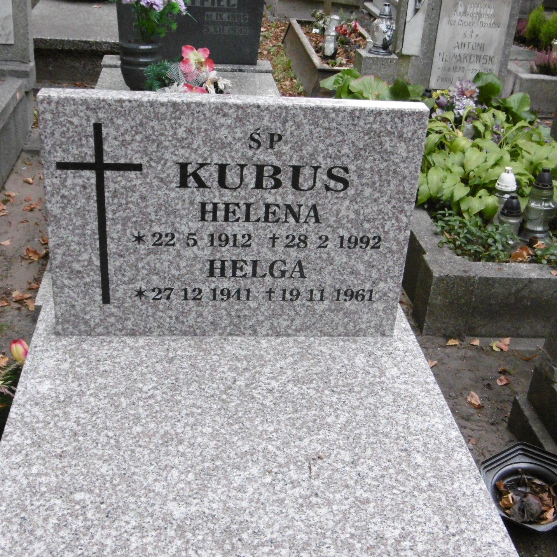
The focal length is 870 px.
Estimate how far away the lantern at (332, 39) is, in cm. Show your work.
Edges: (333, 14), (328, 58)
Actual span: about 26.5 cm
Span in the image = sqrt((333 - 328)^2 + (58 - 14)^2) = 44 px
Distance from the camera = focal length * actual span / span in the image = 870 * 26.5 / 44 = 524.0 cm
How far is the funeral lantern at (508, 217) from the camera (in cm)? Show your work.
Edges: (513, 193), (516, 237)
Actual span: about 14.3 cm
Span in the image = sqrt((516 - 513)^2 + (237 - 193)^2) = 44 px
Distance from the camera = focal length * actual span / span in the image = 870 * 14.3 / 44 = 282.8 cm
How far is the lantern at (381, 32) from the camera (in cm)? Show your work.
Edges: (387, 3), (379, 55)
Actual span: about 26.2 cm
Span in the image = sqrt((387 - 379)^2 + (55 - 3)^2) = 53 px
Distance from the camera = focal length * actual span / span in the image = 870 * 26.2 / 53 = 430.1 cm
